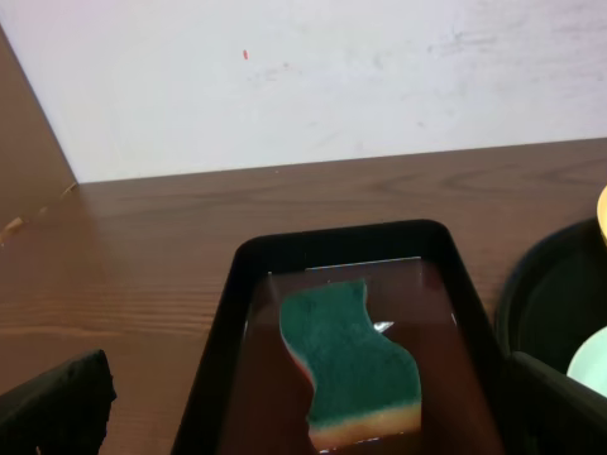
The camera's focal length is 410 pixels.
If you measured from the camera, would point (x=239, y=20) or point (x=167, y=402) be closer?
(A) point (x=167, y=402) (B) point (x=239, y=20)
(A) point (x=167, y=402)
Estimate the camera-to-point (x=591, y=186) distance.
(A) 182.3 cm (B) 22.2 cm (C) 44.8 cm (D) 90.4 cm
(C) 44.8 cm
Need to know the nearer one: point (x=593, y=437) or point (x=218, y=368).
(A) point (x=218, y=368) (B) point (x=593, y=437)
(B) point (x=593, y=437)
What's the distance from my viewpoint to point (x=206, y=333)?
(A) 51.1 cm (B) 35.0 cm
(B) 35.0 cm
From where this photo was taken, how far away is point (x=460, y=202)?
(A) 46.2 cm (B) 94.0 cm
(A) 46.2 cm
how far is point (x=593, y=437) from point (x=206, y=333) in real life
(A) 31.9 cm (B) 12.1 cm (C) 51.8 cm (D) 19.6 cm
(A) 31.9 cm
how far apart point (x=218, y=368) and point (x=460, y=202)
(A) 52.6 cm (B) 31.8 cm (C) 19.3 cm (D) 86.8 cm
(B) 31.8 cm
